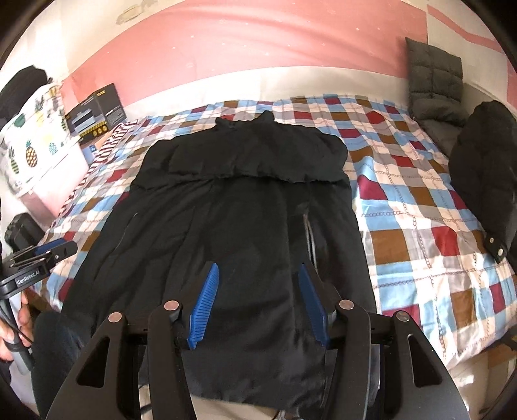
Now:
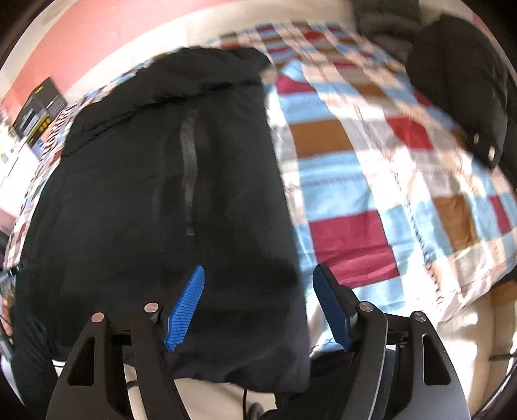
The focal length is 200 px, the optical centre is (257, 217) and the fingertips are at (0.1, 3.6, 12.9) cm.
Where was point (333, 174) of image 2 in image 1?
[397, 279]
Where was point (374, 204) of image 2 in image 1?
[417, 300]
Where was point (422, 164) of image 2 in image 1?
[449, 268]
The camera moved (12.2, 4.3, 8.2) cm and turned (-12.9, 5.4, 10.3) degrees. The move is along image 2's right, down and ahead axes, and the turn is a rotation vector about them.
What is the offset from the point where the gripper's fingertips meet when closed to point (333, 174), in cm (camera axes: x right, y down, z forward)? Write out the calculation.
Same point in image 1: (397, 279)
Lens distortion: too large to triangulate
Depth ~ 19.1 cm
Right of the camera ~ 7.8 cm
Down from the camera ~ -4.3 cm
Offset = (right, down, depth) - fingertips = (7.8, -4.3, 19.1) - (0.1, 3.6, 12.9) = (7.7, -7.9, 6.2) cm
Between the fingers? no
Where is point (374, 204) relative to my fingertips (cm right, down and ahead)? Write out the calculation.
Same point in image 1: (417, 300)
Lens distortion: too large to triangulate
Depth ~ 16.6 cm
Right of the camera ~ 11.2 cm
Down from the camera ~ -1.2 cm
Offset = (right, down, depth) - fingertips = (11.2, -1.2, 16.6) - (0.1, 3.6, 12.9) = (11.1, -4.8, 3.7) cm
Between the fingers? no
